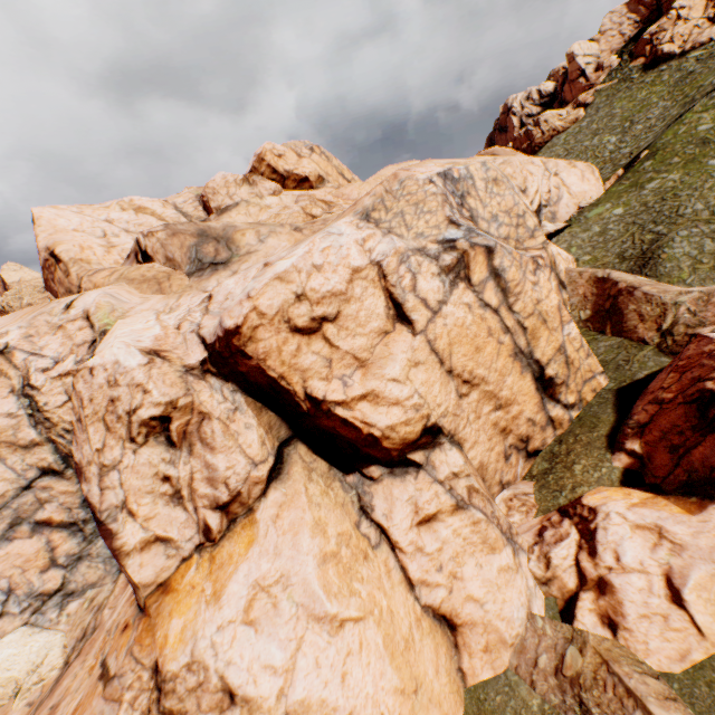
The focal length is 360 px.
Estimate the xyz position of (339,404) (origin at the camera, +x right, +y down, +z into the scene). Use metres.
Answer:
(-0.69, 1.79, 13.45)

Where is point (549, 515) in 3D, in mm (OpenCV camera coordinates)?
(8236, 6795, 15367)

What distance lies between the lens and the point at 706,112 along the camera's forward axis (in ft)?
112

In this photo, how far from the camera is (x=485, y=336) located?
15.5 m

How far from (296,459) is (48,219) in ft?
91.8

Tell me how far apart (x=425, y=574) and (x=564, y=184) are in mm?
38414

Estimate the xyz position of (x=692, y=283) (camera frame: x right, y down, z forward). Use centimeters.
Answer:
(2015, -447, 2153)

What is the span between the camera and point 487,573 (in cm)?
1299

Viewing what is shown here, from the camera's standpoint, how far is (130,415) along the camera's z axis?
44.9 ft

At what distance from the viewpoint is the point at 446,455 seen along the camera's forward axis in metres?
14.6

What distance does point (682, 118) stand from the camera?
1401 inches

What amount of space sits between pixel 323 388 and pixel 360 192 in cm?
2542

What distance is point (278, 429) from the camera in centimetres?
1497

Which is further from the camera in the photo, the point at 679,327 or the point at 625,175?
the point at 625,175

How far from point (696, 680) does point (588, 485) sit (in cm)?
685

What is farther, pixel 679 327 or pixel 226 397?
pixel 679 327

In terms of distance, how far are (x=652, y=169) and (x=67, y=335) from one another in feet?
153

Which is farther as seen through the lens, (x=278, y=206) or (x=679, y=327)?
(x=278, y=206)

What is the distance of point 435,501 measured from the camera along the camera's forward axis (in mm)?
13953

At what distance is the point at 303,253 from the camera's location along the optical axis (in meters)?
13.7

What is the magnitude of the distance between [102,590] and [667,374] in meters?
29.0

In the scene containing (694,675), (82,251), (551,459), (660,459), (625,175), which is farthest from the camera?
(625,175)

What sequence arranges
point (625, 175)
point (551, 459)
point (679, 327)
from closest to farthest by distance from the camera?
point (551, 459) → point (679, 327) → point (625, 175)
